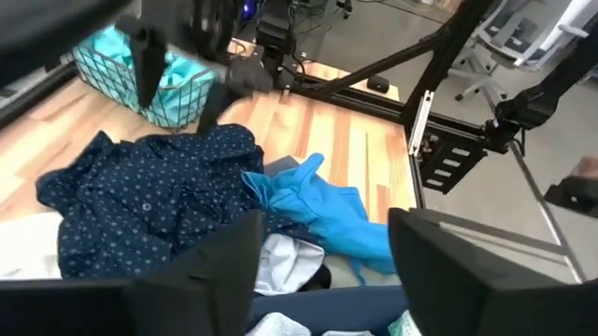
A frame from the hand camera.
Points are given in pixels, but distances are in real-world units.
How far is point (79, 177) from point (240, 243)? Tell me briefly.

They're about 462 mm apart.

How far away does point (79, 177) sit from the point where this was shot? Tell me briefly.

428 mm from the camera.

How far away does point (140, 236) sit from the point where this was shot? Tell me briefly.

The camera is 351 mm from point (140, 236).

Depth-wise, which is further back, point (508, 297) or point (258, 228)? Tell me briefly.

That would be point (258, 228).

